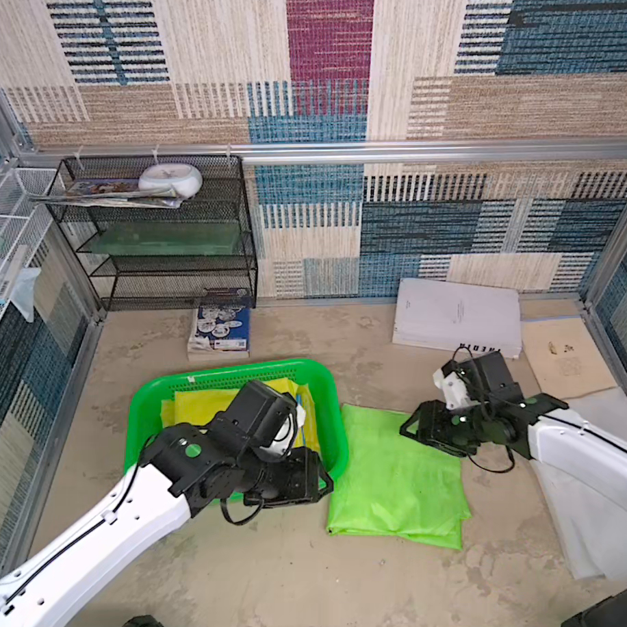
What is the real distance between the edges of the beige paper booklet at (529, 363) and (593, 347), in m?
0.156
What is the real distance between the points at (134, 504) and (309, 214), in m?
0.766
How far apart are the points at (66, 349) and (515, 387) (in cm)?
94.2
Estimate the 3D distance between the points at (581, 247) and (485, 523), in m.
0.669
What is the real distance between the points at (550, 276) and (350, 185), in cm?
54.6
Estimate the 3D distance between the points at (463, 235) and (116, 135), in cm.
72.6
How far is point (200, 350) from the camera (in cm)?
109.4
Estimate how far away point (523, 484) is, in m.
0.951
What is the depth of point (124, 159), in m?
0.935
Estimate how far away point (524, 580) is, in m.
0.842
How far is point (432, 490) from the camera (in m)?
0.910
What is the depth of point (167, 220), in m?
1.090
